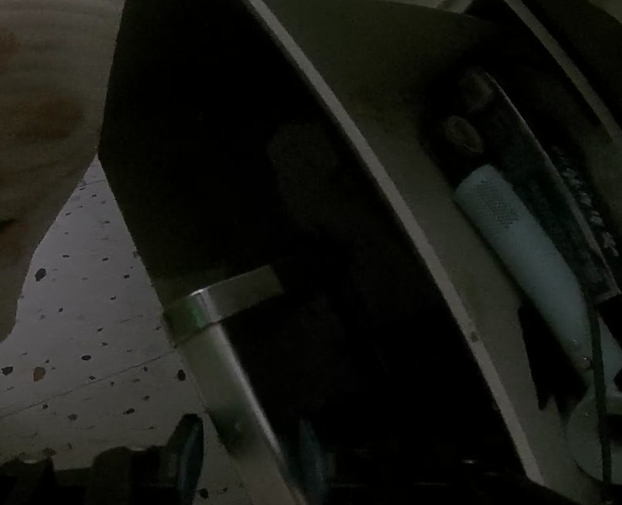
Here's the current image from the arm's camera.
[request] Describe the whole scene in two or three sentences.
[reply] This is a dim, tilted view of what looks like an open drawer with a dark front and a shiny metal handle. Inside it, on the right, lie a pale blue tube-shaped item with a perforated end and some other dark items. A pale speckled floor shows at the left, with a blurry beige shape above it and dark gripper parts along the bottom edge.
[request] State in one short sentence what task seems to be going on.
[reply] The gripper seems to be opening or closing a drawer by its handle.
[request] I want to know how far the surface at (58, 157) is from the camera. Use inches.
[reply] 10.1 in
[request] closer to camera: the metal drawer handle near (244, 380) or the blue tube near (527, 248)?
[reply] the metal drawer handle
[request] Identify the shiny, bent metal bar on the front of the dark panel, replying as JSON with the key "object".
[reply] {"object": "drawer handle"}
